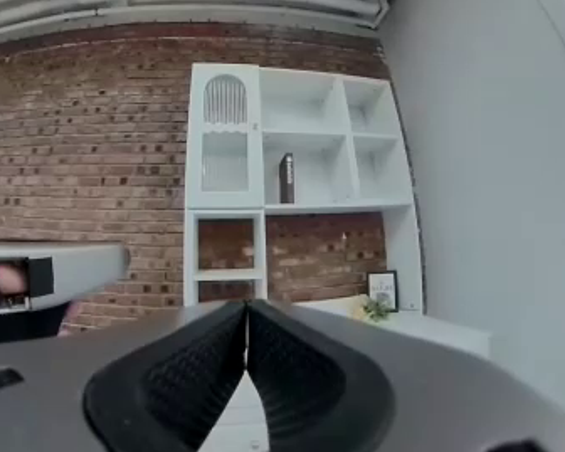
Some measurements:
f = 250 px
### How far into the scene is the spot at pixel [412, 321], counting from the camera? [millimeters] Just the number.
1040

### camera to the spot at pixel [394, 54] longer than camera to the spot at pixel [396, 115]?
yes

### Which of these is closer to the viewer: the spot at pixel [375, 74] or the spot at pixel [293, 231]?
spot at pixel [293, 231]

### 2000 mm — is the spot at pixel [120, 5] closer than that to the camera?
yes

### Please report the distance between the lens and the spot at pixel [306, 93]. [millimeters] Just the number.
1194

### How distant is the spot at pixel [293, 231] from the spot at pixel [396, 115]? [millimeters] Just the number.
771

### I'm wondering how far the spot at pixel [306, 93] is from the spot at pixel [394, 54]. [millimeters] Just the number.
815

